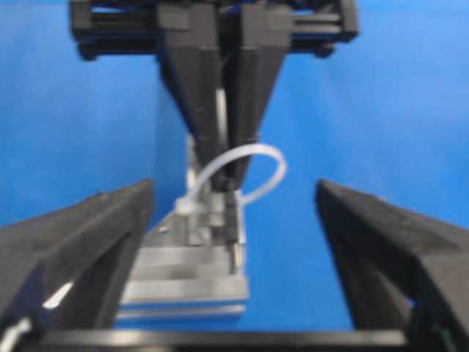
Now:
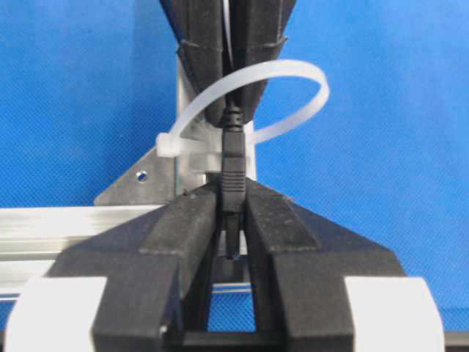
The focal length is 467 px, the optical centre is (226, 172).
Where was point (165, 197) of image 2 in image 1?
[181, 244]
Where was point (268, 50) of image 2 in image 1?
[248, 142]
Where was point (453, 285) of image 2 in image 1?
hidden
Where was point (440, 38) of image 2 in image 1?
[370, 144]
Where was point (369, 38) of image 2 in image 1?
[319, 145]
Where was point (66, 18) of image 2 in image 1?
[107, 133]
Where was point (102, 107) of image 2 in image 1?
hidden
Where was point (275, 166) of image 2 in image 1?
[256, 230]
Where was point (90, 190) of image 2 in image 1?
hidden
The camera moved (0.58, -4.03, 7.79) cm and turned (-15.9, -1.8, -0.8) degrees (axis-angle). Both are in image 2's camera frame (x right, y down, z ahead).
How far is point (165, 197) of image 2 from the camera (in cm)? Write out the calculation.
Match in image 1: (181, 244)
Lens distortion: small
Without the rotation = (181, 244) rotated by (15.9, 1.8, 0.8) degrees = (196, 113)
Shift in y = 113 − 197 = -84 px
Pixels from centre = 113 − 172 = -59 px
Depth = (focal length × move down − pixels from centre × move ahead) / shift = (467 × (-4.03) − (-59) × 7.79) / (-84) = (-1882.01 − (-459.61)) / (-84) = -1422.4 / (-84) = 16.9 cm
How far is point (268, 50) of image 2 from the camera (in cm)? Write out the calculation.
Match in image 1: (248, 142)
Lens distortion: small
Without the rotation = (248, 142) rotated by (15.9, 1.8, 0.8) degrees = (266, 6)
Shift in y = 6 − 50 = -44 px
Pixels from centre = 6 − 172 = -166 px
Depth = (focal length × move down − pixels from centre × move ahead) / shift = (467 × (-4.03) − (-166) × 7.79) / (-44) = (-1882.01 − (-1293.14)) / (-44) = -588.87 / (-44) = 13.4 cm
